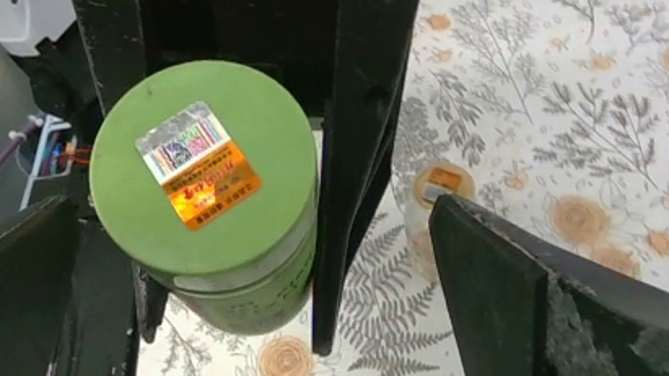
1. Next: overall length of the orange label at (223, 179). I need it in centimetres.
1.7 cm.
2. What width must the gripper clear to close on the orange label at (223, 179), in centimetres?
1.2 cm.
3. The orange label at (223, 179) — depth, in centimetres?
13.2 cm.
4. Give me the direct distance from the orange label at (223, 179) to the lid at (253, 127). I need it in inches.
0.5 in.
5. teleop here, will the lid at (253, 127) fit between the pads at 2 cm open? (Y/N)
N.
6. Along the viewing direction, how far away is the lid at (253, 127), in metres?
0.137 m.
